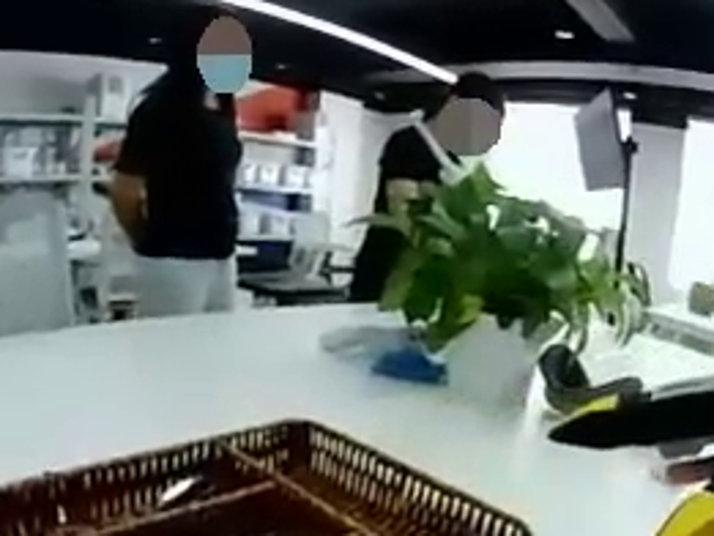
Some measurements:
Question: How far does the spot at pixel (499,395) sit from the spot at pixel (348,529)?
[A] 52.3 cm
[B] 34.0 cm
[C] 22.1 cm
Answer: [A] 52.3 cm

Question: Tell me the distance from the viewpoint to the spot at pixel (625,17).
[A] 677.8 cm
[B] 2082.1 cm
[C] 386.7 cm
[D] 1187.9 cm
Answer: [C] 386.7 cm

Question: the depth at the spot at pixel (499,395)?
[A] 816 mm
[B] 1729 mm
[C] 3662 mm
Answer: [A] 816 mm

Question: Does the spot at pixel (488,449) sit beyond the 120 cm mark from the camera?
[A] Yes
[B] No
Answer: [B] No

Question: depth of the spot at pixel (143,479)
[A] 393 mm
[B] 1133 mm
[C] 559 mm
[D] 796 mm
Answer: [A] 393 mm

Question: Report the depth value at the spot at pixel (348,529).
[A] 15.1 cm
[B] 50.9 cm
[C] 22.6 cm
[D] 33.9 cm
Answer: [D] 33.9 cm

